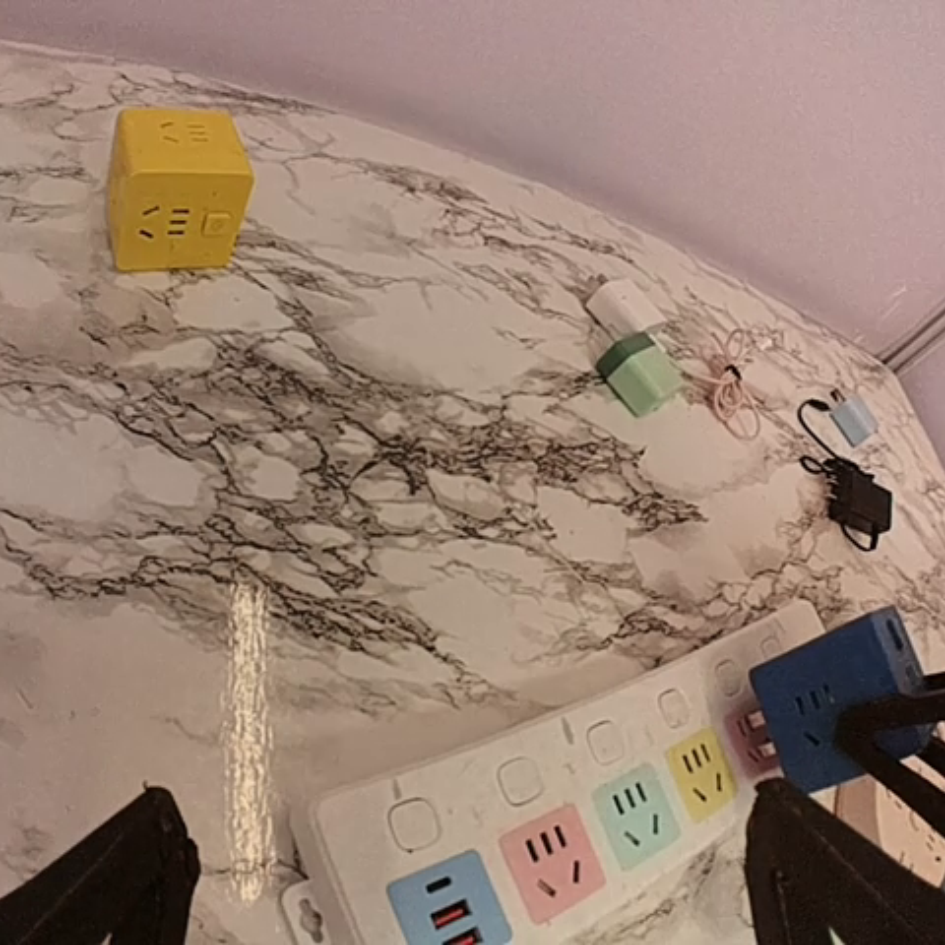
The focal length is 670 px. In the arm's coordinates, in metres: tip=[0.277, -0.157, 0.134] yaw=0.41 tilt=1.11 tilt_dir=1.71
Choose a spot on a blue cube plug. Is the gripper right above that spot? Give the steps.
Blue cube plug: at (863, 660)
Where the gripper would land: (297, 856)
Offset right in the image ≈ 0.186 m
Offset up in the image ≈ 0.059 m
Image right, in the arm's axes = (cos(yaw), sin(yaw)) = (cos(0.41), sin(0.41)) = (0.917, 0.399)
Image up, in the arm's axes = (-sin(yaw), cos(yaw)) = (-0.399, 0.917)
Move = offset right · image right + offset up · image up = 0.186 · (0.917, 0.399) + 0.059 · (-0.399, 0.917) = (0.147, 0.128) m
New position = tip + move = (0.277, -0.157) + (0.147, 0.128) = (0.424, -0.029) m
Length of the move = √(0.147² + 0.128²) = 0.195 m
Lined up (within 0.02 m)? 0.195 ≥ 0.02, so no
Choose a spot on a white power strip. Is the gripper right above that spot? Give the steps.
White power strip: at (530, 831)
Where the gripper would land: (297, 856)
Offset right in the image ≈ 0.076 m
Offset up in the image ≈ 0.011 m
Image right, in the arm's axes = (cos(yaw), sin(yaw)) = (cos(0.41), sin(0.41)) = (0.917, 0.399)
Image up, in the arm's axes = (-sin(yaw), cos(yaw)) = (-0.399, 0.917)
Move = offset right · image right + offset up · image up = 0.076 · (0.917, 0.399) + 0.011 · (-0.399, 0.917) = (0.065, 0.040) m
New position = tip + move = (0.277, -0.157) + (0.065, 0.040) = (0.342, -0.117) m
Length of the move = √(0.065² + 0.040²) = 0.076 m
Lined up (within 0.02 m)? 0.076 ≥ 0.02, so no
